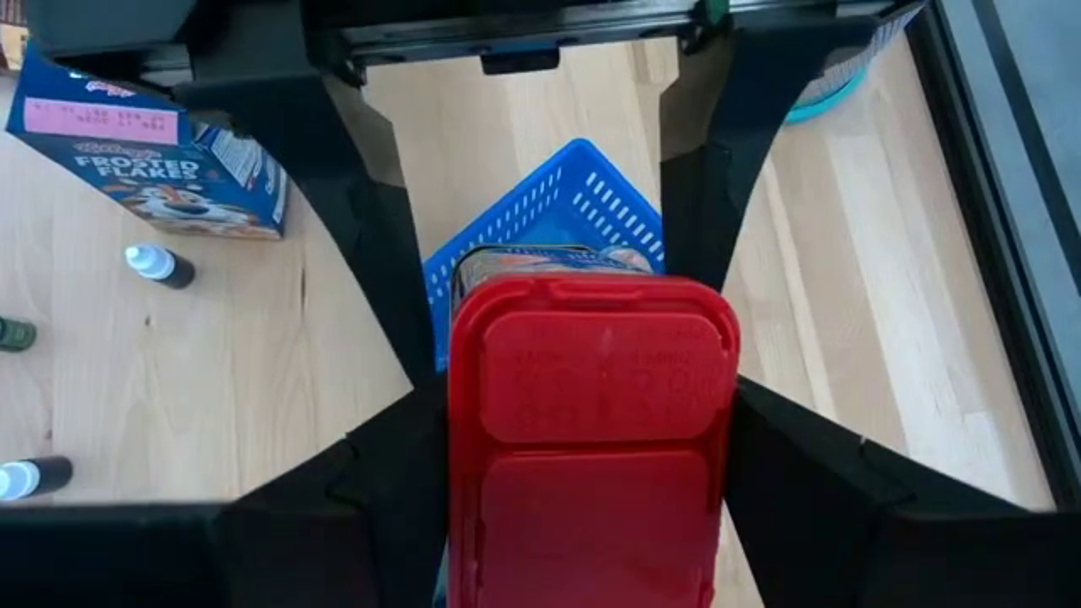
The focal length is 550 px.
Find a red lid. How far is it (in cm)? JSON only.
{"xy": [595, 355], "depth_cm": 8.5}
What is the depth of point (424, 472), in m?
0.077
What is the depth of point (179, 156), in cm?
23.3
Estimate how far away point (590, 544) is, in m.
0.090
